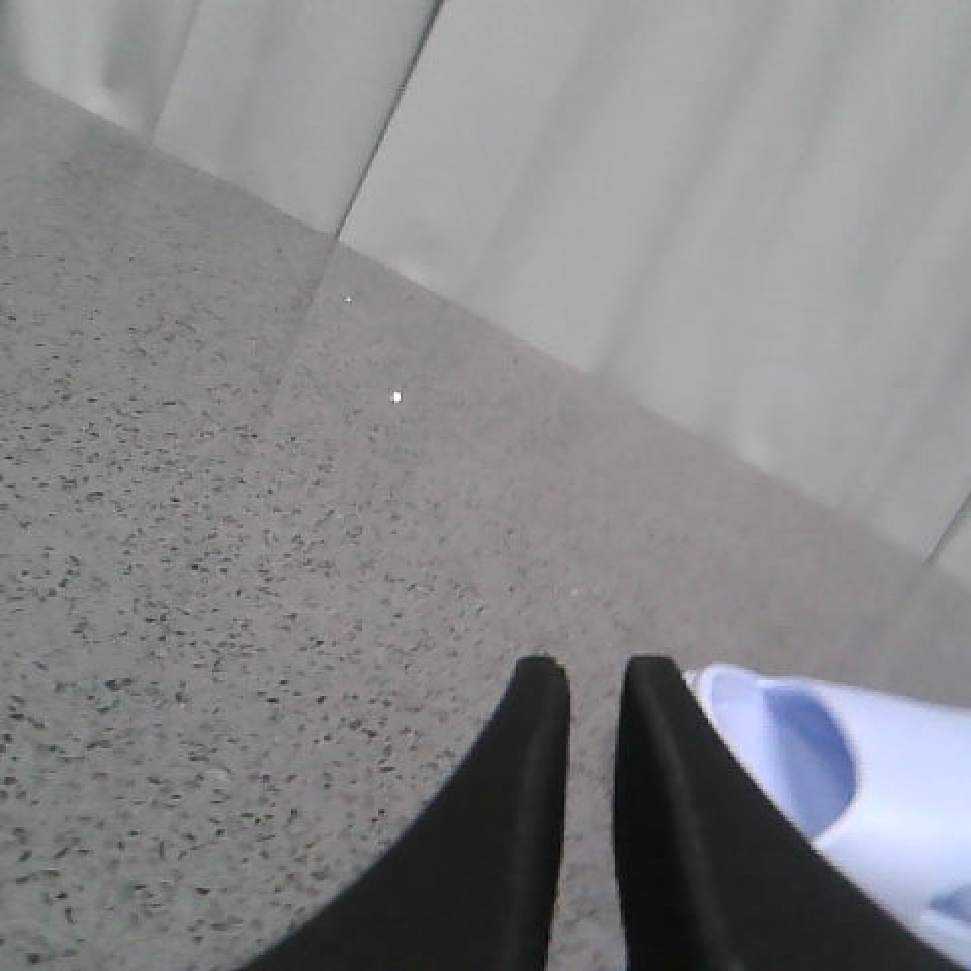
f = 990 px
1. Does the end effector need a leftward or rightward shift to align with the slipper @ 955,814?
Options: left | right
right
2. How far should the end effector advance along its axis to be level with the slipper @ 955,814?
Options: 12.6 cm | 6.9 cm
12.6 cm
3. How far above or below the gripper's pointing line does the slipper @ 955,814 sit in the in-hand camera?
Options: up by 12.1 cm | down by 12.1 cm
down by 12.1 cm
